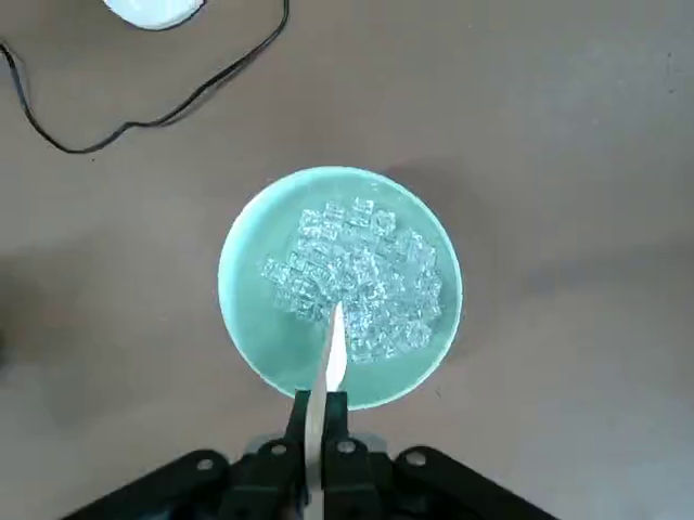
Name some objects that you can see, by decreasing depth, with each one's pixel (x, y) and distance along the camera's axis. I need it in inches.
1. clear plastic cube: [310, 225], 15.3 in
2. mint green bowl: [283, 349], 14.8 in
3. clear plastic cube: [383, 222], 14.7 in

